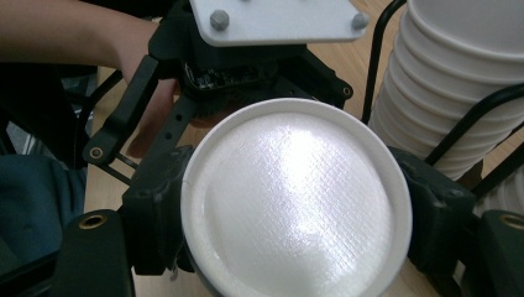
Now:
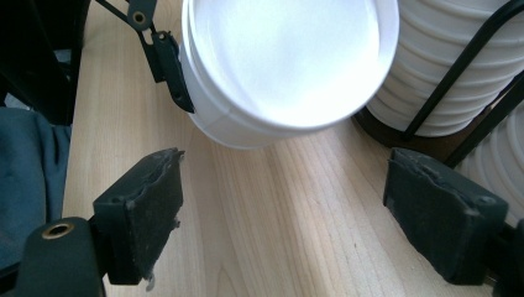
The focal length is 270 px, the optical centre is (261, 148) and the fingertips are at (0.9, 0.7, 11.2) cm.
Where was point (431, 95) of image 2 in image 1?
[438, 146]
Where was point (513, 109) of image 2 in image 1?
[518, 168]
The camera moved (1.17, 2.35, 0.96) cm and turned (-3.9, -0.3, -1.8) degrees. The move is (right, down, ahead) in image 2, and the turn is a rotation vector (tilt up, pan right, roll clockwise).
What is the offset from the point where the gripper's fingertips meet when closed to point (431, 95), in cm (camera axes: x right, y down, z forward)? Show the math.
In image 1: (438, 146)
Lens distortion: small
Corrected for the turn = (438, 146) rotated by (3.9, 0.3, 1.8) degrees = (441, 133)
Shift in y = 133 - 95 = 38 px
Pixels from centre = 133 - 148 = -15 px
Depth = (focal length × move down - pixels from centre × move ahead) / shift = (270 × 2.35 - (-15) × 0.96) / 38 = (634.5 - (-14.4)) / 38 = 648.9 / 38 = 17.1 cm
Right of the camera = (x - centre x) × depth / focal length = (431 - 261) × 17.1 / 270 = 10.8 cm
Down from the camera = (y - centre y) × depth / focal length = (95 - 148) × 17.1 / 270 = -3.4 cm
From the fingertips = (right, down, depth) - fingertips = (10.8, -3.4, 17.1) - (0.9, 0.7, 11.2) = (9.9, -4.1, 5.9) cm
Between the fingers? no
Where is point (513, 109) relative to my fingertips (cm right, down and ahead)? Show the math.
In image 1: (518, 168)
Lens distortion: small
Corrected for the turn = (518, 168) rotated by (3.9, 0.3, 1.8) degrees = (519, 158)
Shift in y = 158 - 109 = 49 px
Pixels from centre = 158 - 148 = 10 px
Depth = (focal length × move down - pixels from centre × move ahead) / shift = (270 × 2.35 - 10 × 0.96) / 49 = (634.5 - 9.6) / 49 = 624.9 / 49 = 12.8 cm
Right of the camera ≈ 12.1 cm
Down from the camera ≈ -1.8 cm
From the fingertips = (right, down, depth) - fingertips = (12.1, -1.8, 12.8) - (0.9, 0.7, 11.2) = (11.2, -2.5, 1.6) cm
Between the fingers? no
